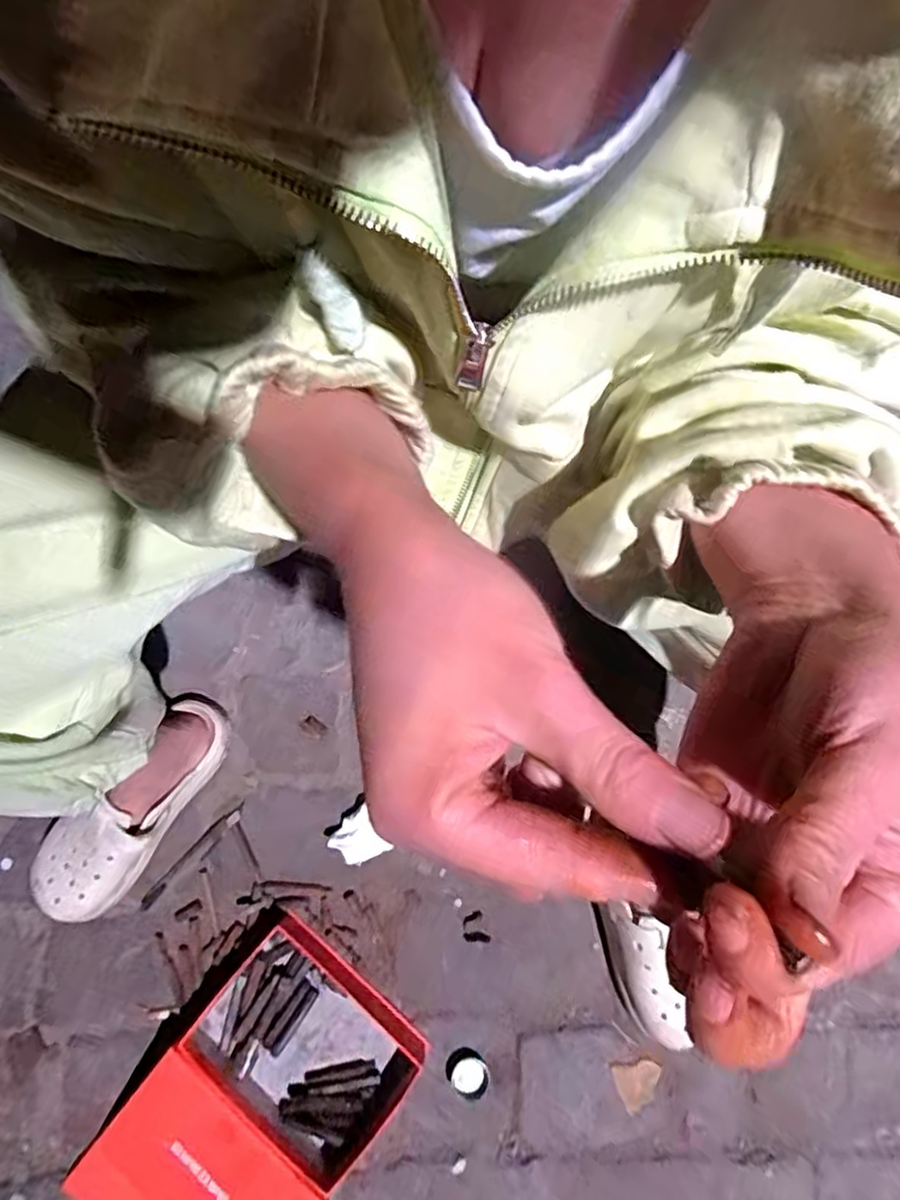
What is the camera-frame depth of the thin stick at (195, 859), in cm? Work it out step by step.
Opposite edges: (241, 807), (141, 911)
Real size across the view ≈ 16.2 cm
Size in pixels = √((241 - 141)² + (911 - 807)²) = 144 px
Focal length ≈ 650 px
Depth = focal length · real size / size in pixels = 650 · 16.2 / 144 = 73.1 cm
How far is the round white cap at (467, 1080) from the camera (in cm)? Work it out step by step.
Opposite edges: (471, 1055), (471, 1100)
Real size across the view ≈ 4.7 cm
Size in pixels = 1100 - 1055 = 45 px
Depth = focal length · real size / size in pixels = 650 · 4.7 / 45 = 67.9 cm
